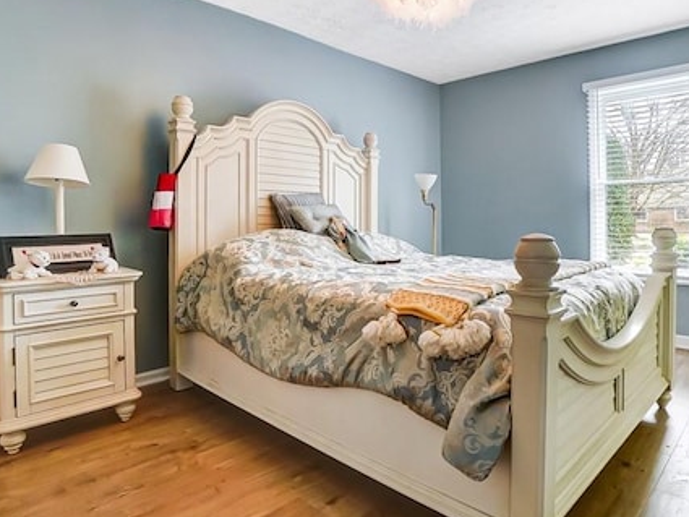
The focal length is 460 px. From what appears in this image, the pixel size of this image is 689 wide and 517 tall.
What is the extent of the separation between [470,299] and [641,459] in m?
1.14

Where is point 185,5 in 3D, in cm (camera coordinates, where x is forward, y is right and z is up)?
(300, -99, 162)

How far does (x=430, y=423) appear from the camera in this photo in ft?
4.65

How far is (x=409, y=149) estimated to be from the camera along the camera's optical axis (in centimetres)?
451

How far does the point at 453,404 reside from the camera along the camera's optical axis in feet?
4.27

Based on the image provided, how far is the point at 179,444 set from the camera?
220 cm

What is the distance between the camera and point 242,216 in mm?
3114

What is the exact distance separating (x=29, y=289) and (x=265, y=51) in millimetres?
2170

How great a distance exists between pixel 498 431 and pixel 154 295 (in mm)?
2398

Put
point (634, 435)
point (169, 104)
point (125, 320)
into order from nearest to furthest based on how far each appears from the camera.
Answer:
point (634, 435) → point (125, 320) → point (169, 104)

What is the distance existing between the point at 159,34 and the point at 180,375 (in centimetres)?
207

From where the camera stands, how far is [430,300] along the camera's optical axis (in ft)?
4.69

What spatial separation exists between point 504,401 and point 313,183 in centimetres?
255

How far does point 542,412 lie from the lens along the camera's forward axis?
112 cm

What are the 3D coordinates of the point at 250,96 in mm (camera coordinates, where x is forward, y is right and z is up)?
(3314, -649, 1155)

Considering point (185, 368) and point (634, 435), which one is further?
point (185, 368)

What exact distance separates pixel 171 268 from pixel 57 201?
0.68 metres

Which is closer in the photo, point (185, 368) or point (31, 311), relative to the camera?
point (31, 311)

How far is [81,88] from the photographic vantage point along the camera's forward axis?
8.80 ft

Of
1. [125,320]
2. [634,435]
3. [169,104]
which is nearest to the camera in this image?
[634,435]

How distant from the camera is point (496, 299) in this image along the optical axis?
151cm

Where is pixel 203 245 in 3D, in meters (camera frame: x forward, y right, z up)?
(2.94, -0.84, 0.09)

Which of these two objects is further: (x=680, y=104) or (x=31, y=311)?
(x=680, y=104)
